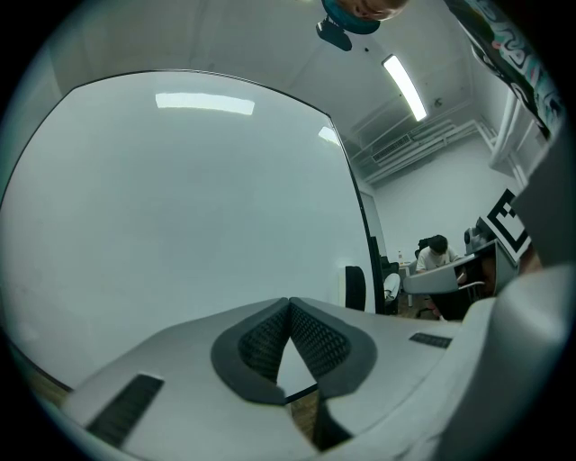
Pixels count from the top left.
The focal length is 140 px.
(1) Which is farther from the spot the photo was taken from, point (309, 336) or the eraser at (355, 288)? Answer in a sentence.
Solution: The more distant is the eraser at (355, 288).
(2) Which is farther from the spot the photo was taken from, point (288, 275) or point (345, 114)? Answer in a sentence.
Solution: The more distant is point (345, 114).
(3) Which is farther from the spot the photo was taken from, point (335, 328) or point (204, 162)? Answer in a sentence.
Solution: The more distant is point (204, 162).
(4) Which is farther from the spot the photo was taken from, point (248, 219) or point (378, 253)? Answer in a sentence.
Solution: The more distant is point (378, 253).
